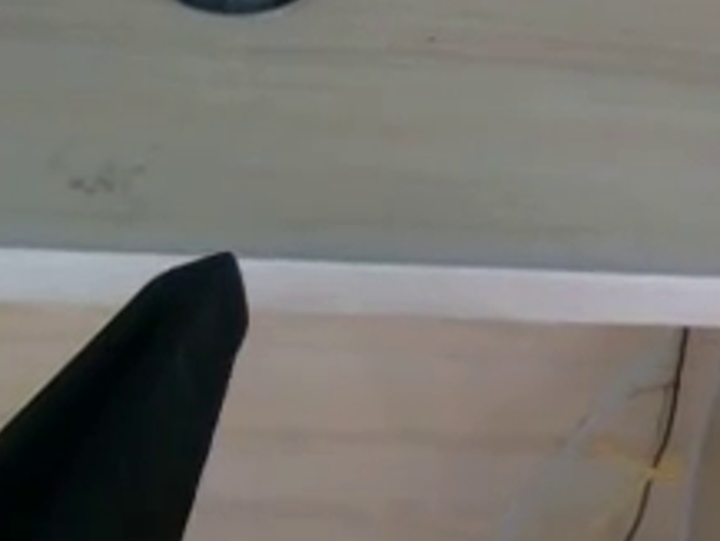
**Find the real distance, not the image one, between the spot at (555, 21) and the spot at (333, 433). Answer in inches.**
27.6 inches

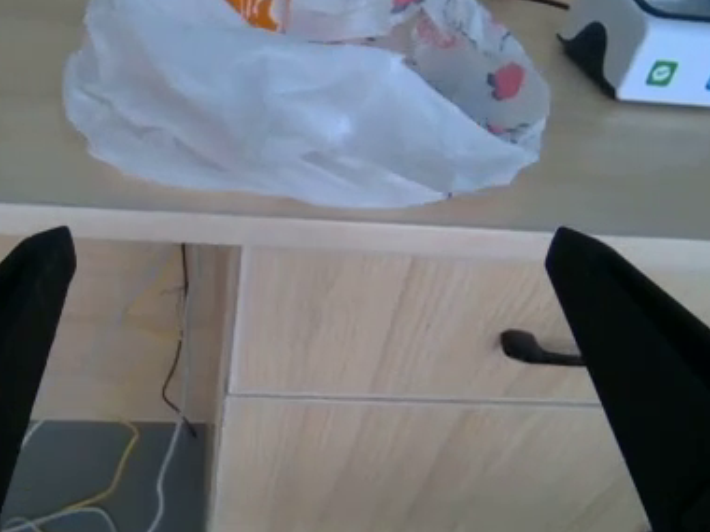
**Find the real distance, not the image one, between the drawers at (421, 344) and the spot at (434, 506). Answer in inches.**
8.8 inches

